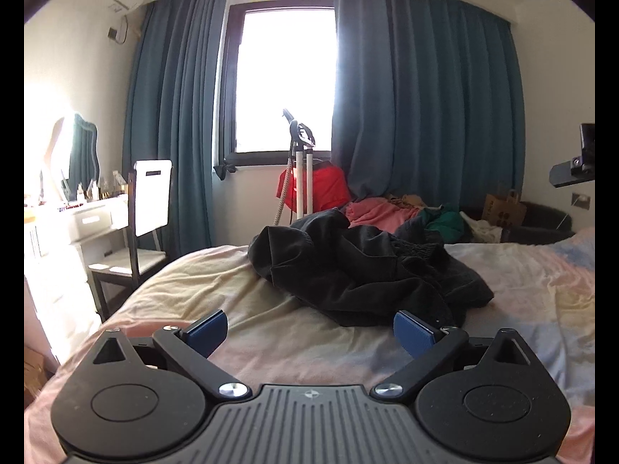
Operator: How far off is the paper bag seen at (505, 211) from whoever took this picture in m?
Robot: 1.48
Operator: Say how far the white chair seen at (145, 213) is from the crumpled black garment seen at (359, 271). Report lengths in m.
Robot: 1.20
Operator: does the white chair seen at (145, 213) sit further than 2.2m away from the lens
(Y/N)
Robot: N
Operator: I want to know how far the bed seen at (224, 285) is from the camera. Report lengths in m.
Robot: 0.49
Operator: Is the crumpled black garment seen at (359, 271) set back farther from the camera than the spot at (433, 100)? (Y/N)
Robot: N
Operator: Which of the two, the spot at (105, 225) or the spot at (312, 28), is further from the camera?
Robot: spot at (312, 28)
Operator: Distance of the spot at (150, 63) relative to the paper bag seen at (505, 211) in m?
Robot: 2.75
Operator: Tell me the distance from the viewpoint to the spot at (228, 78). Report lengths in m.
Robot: 1.60
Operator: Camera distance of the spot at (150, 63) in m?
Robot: 1.36
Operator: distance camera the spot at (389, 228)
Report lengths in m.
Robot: 1.36
